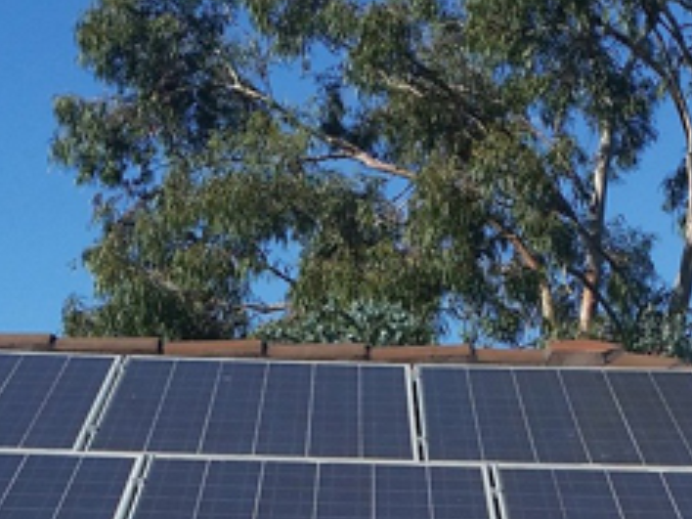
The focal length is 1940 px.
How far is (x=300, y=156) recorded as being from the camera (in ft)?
85.5

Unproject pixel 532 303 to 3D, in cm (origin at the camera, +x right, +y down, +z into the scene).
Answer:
(230, 54, 2396)

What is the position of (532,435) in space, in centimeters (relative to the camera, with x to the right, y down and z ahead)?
(94, 89, 983)

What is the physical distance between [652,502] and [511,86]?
644 inches

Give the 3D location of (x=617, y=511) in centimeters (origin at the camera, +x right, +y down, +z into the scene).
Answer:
(120, 112, 861)

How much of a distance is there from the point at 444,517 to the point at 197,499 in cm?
108

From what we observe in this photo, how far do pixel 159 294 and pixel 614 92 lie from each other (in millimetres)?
6359

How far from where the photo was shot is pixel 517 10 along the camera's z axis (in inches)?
924

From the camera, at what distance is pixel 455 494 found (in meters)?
8.72

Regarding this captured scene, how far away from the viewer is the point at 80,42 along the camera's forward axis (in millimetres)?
28124

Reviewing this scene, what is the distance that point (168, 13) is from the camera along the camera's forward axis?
28.1 m

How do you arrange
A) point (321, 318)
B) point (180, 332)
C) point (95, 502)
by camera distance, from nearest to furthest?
point (95, 502)
point (321, 318)
point (180, 332)

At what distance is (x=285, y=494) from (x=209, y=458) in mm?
558

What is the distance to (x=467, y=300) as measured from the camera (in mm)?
23590

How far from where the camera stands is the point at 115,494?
28.2 feet

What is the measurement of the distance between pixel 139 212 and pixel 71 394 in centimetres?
1661

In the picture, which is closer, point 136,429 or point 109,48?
point 136,429

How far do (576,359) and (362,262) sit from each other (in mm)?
12740

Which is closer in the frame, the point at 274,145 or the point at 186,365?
the point at 186,365

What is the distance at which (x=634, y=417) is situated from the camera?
1012cm

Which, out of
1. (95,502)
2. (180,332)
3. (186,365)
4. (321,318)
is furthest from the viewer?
(180,332)

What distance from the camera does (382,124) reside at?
86.4 ft

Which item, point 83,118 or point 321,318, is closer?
point 321,318
